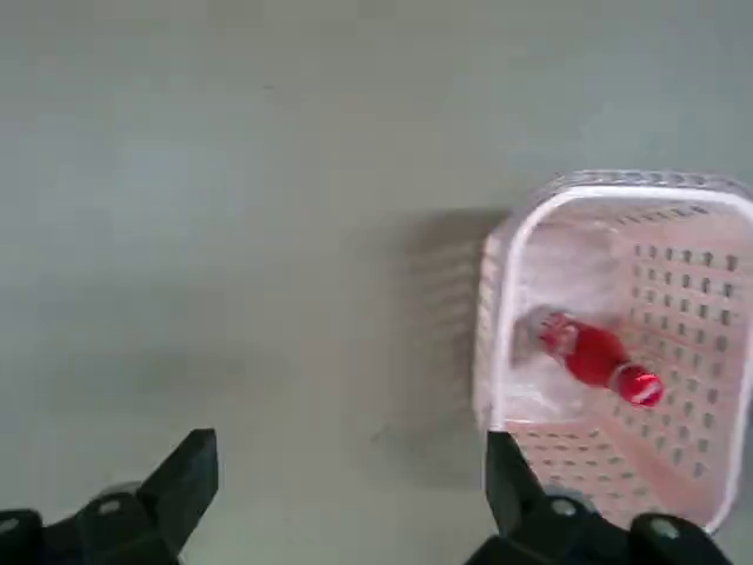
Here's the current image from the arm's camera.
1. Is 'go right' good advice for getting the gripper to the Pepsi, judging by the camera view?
yes
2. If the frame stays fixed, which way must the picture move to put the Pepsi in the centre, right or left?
left
